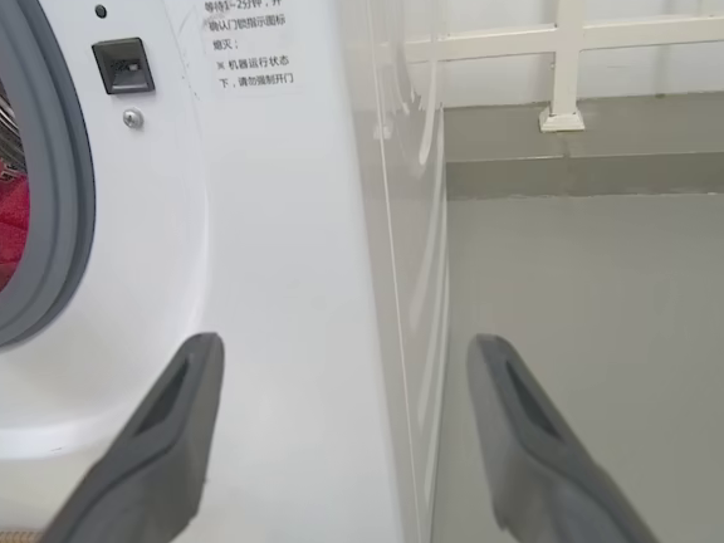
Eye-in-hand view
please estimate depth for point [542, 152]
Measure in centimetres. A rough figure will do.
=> Point [542, 152] has a depth from the camera of 91 centimetres.
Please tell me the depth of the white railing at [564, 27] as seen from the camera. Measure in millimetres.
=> From the lens, the white railing at [564, 27] is about 881 millimetres away.
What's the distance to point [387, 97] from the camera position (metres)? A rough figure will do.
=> In this image, the depth of point [387, 97] is roughly 0.27 metres.
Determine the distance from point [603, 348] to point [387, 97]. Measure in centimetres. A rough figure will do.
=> Straight-line distance, point [603, 348] to point [387, 97]: 50 centimetres.
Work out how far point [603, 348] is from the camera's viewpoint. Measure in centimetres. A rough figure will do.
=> The camera sees point [603, 348] at a depth of 68 centimetres.
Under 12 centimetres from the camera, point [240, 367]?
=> No
